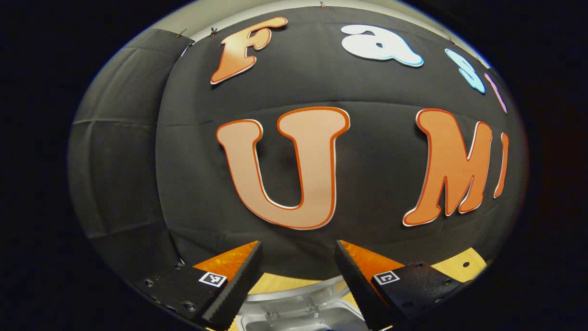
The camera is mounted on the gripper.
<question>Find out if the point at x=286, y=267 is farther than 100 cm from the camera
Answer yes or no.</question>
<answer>no</answer>
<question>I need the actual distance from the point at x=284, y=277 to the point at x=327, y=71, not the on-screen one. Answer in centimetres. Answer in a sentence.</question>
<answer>The point at x=284, y=277 and the point at x=327, y=71 sit about 81.2 cm from each other.</answer>
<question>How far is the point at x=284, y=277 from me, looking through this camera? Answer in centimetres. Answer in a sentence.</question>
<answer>Measured from the camera, the point at x=284, y=277 is 47.3 cm away.</answer>
